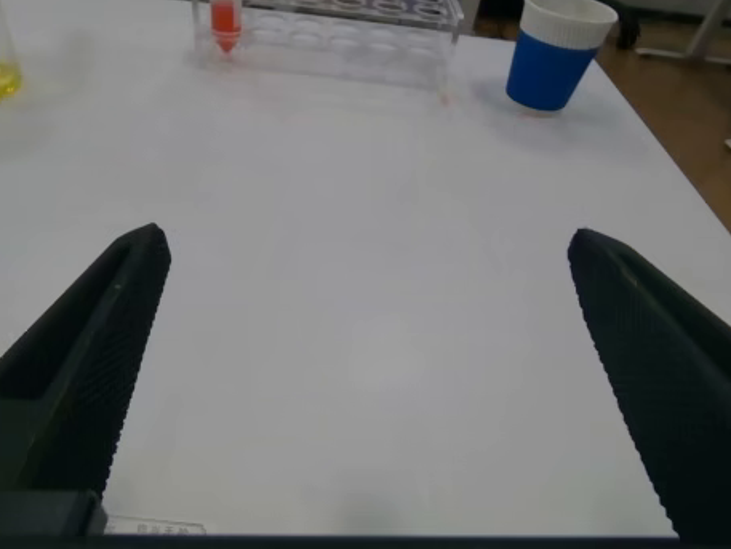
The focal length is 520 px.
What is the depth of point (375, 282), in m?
0.32
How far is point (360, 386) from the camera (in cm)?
26.2
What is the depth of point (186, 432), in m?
0.24
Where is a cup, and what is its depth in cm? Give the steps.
Location: (567, 21)
Edges: (517, 43), (590, 59)
Size in the image = sqrt((590 - 517)^2 + (59 - 43)^2) = 75 px
Actual size ≈ 6.3 cm
Distance from the camera = focal length * actual size / size in the image = 520 * 6.3 / 75 = 43.7 cm
